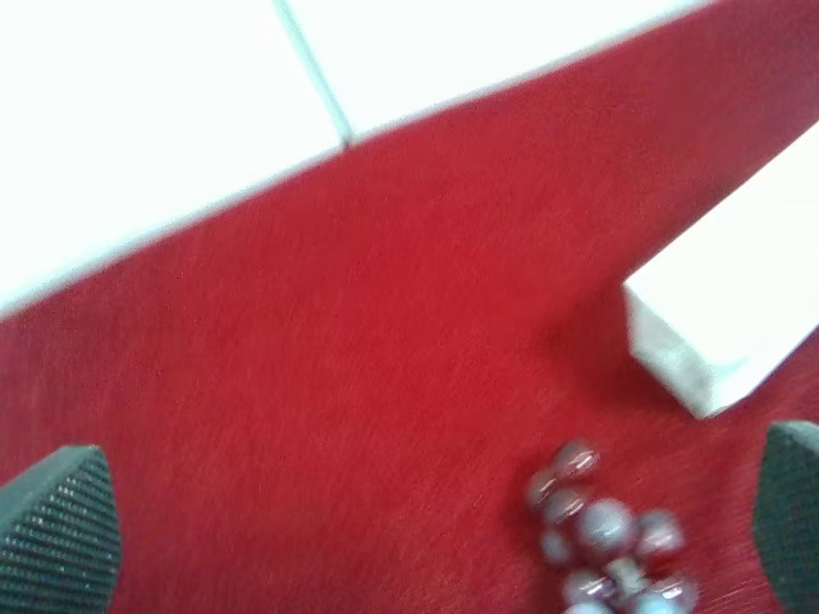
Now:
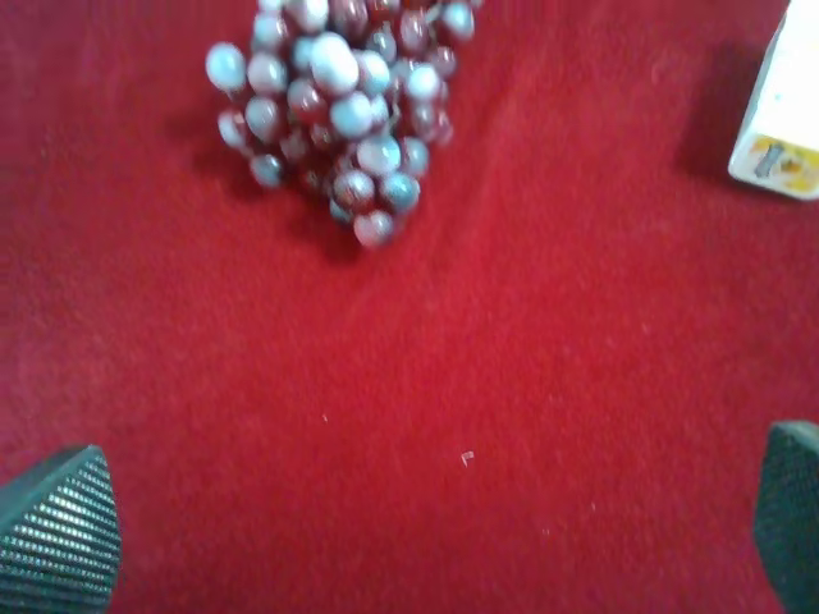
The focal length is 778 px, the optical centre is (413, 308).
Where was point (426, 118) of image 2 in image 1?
out of view
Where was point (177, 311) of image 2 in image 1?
out of view
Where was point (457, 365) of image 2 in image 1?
out of view
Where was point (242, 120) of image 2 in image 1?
out of view
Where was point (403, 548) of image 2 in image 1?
out of view
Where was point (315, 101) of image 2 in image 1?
out of view
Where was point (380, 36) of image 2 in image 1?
out of view
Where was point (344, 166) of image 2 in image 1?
out of view
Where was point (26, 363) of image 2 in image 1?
out of view
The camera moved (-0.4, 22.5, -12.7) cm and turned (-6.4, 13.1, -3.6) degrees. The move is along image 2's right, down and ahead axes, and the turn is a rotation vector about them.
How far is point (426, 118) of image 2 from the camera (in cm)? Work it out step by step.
In image 1: out of view, so can't triangulate
Estimated depth ≈ 35.7 cm
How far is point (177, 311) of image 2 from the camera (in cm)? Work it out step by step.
In image 1: out of view, so can't triangulate
Estimated depth ≈ 36.8 cm
